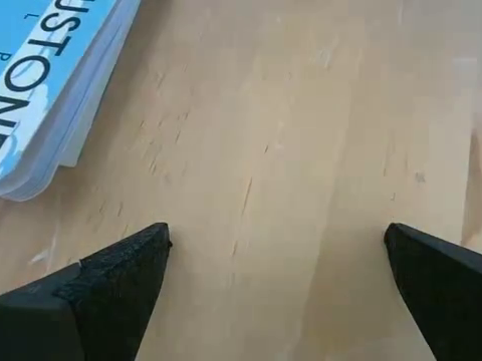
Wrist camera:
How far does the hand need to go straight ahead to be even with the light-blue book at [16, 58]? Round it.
The light-blue book at [16, 58]: 2 cm.
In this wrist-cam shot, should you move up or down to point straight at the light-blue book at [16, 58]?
Up, as the camera sees it.
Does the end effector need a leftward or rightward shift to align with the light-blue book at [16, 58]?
Left, as far as I can tell.
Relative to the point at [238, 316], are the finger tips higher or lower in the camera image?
In the camera image, the finger tips appear higher than the point at [238, 316].
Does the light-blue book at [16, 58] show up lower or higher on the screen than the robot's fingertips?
In the 2D image, the light-blue book at [16, 58] appears higher than the robot's fingertips.
